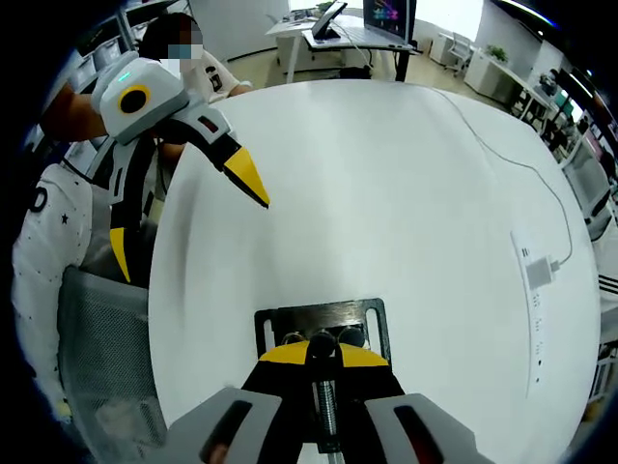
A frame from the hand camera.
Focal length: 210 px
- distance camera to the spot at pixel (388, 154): 27.6 centimeters
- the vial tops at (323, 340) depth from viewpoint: 11.9 centimeters
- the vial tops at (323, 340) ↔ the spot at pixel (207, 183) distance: 28.5 centimeters
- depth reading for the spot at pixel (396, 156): 27.4 centimeters
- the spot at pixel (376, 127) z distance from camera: 30.0 centimeters
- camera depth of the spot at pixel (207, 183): 27.9 centimeters
